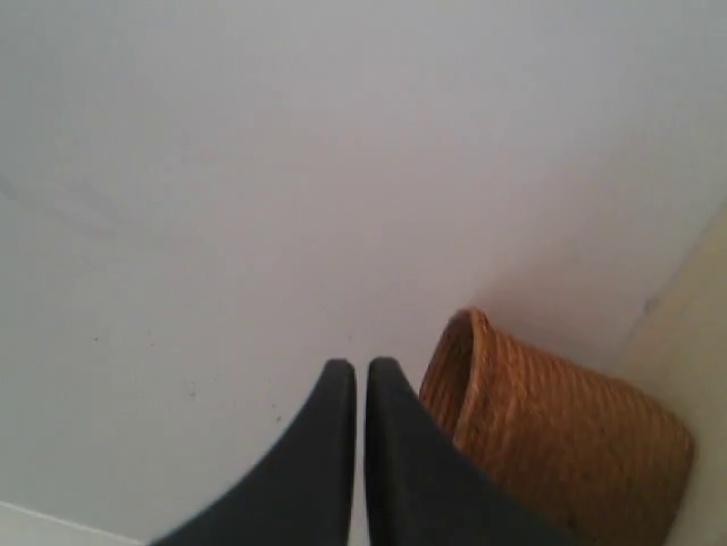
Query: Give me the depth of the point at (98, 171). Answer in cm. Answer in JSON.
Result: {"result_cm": 69.6}
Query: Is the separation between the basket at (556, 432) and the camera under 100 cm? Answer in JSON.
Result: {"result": true}
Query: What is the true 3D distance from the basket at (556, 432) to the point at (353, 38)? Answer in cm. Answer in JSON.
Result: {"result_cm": 44.4}
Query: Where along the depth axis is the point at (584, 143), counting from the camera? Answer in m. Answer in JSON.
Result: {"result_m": 0.620}
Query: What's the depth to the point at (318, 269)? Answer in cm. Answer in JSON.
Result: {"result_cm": 72.8}
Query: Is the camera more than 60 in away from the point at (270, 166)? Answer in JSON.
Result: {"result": false}
